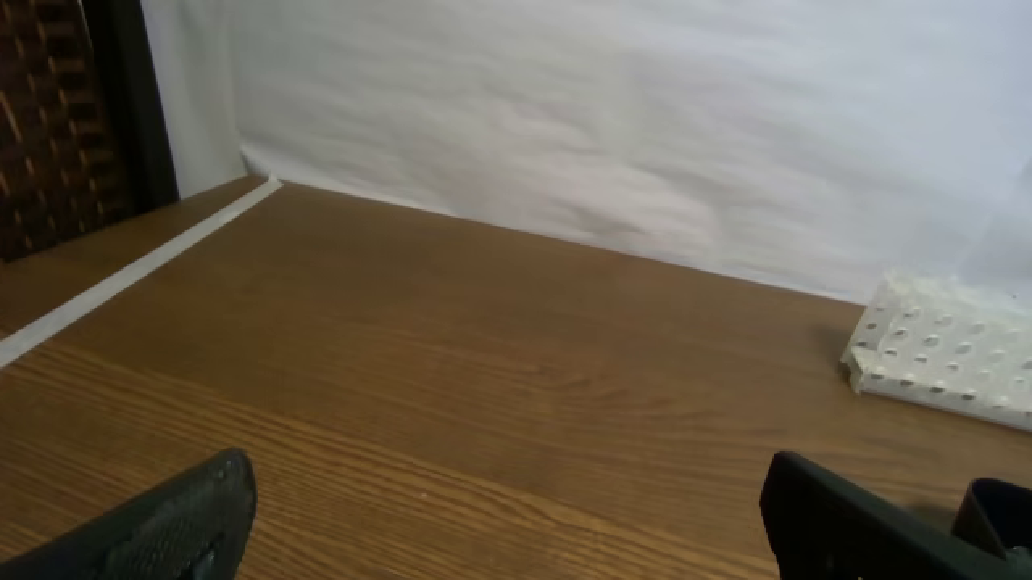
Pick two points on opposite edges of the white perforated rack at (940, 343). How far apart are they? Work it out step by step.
True size ≈ 10.0 cm
Edges: (934, 407), (960, 286)
Size in pixels = √((960 - 934)² + (407 - 286)²) = 124 px
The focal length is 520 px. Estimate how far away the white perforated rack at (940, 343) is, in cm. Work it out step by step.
Distance = focal length · true size / size in pixels = 520 · 10.0 / 124 = 41.9 cm
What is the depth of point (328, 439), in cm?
33.2
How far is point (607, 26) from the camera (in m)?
0.533
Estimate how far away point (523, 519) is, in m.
0.296
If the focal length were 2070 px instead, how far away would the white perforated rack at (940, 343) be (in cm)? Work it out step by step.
Distance = focal length · true size / size in pixels = 2070 · 10.0 / 124 = 166.9 cm
